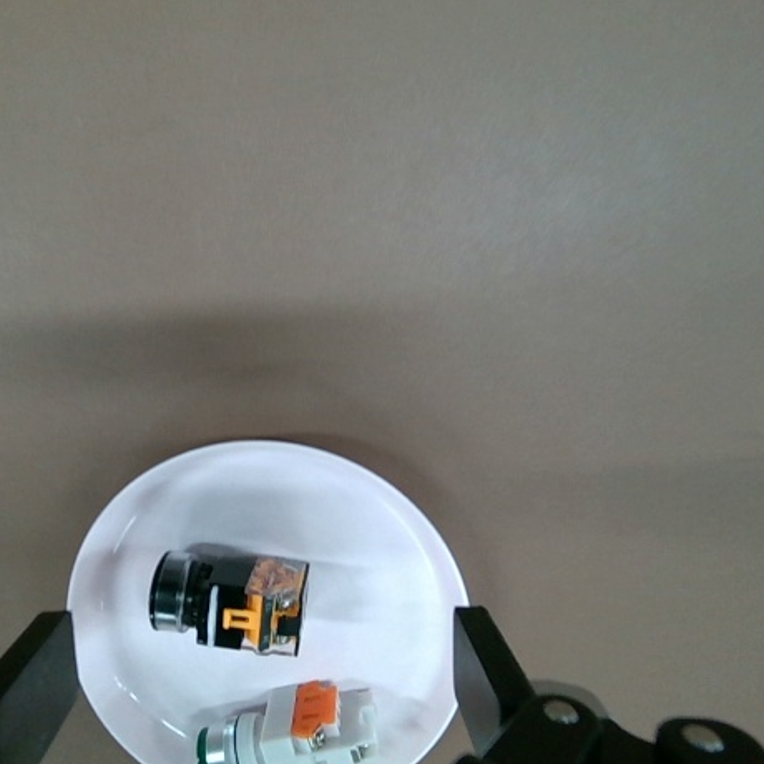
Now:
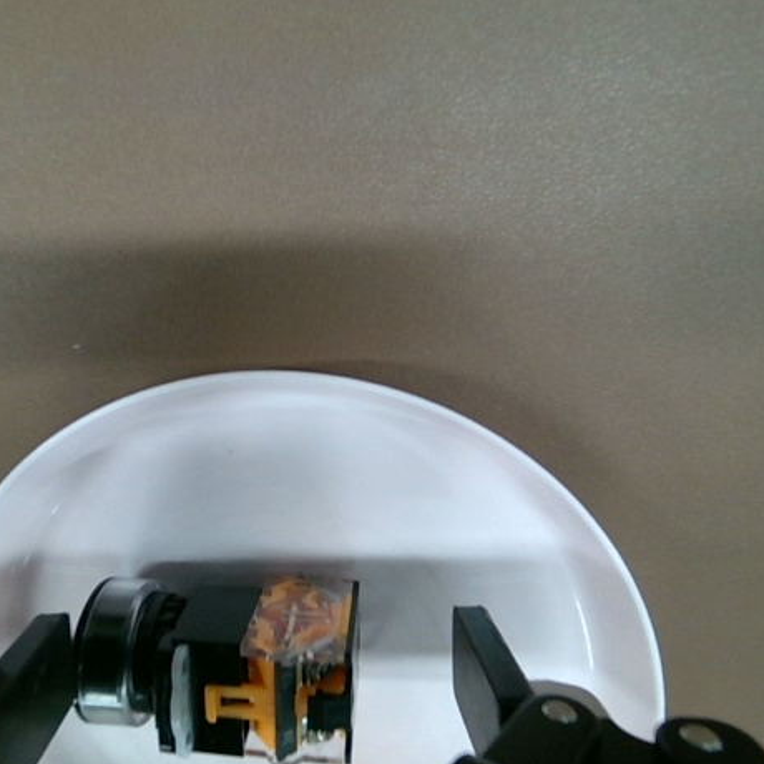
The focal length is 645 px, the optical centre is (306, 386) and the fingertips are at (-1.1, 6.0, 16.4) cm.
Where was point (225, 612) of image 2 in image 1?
[235, 573]
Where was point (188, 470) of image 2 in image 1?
[213, 495]
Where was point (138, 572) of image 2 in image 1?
[183, 553]
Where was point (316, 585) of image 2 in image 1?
[285, 563]
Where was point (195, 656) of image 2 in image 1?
[220, 592]
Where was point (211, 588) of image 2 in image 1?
[227, 562]
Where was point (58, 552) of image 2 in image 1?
[135, 542]
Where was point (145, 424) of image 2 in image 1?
[189, 469]
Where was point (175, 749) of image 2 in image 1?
[206, 642]
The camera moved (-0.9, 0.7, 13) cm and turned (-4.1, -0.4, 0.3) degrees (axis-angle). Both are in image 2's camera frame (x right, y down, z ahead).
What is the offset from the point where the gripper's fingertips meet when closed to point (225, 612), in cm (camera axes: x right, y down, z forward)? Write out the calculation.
Same point in image 1: (235, 573)
Lens distortion: small
Without the rotation = (235, 573) rotated by (4.1, 0.4, -0.3) degrees = (242, 524)
Parallax in y = 524 - 612 = -88 px
Pixels from centre = 524 - 386 = 138 px
Depth = (focal length * move down - pixels from centre * move ahead) / parallax = (645 * 0.7 - 138 * 13) / (-88) = (451.5 - 1794) / (-88) = -1342.5 / (-88) = 15.3 cm
Right of the camera = (x - centre x) * depth / focal length = (225 - 306) * 15.3 / 645 = -1.9 cm
Down from the camera = (y - centre y) * depth / focal length = (612 - 386) * 15.3 / 645 = 5.4 cm
From the fingertips = (right, down, depth) - fingertips = (-1.9, 5.4, 15.3) - (-1.1, 6.0, 16.4) = (-0.8, -0.6, -1.1) cm
Between the fingers? yes
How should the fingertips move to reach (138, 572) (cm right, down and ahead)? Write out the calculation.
Same point in image 1: (183, 553)
Lens distortion: small
Without the rotation = (183, 553) rotated by (4.1, 0.4, -0.3) degrees = (190, 505)
Parallax in y = 505 - 572 = -67 px
Pixels from centre = 505 - 386 = 119 px
Depth = (focal length * move down - pixels from centre * move ahead) / parallax = (645 * 0.7 - 119 * 13) / (-67) = (451.5 - 1547) / (-67) = -1095.5 / (-67) = 16.4 cm
Right of the camera = (x - centre x) * depth / focal length = (138 - 306) * 16.4 / 645 = -4.3 cm
Down from the camera = (y - centre y) * depth / focal length = (572 - 386) * 16.4 / 645 = 4.7 cm
From the fingertips = (right, down, depth) - fingertips = (-4.3, 4.7, 16.4) - (-1.1, 6.0, 16.4) = (-3.2, -1.3, 0.0) cm
Between the fingers? maybe
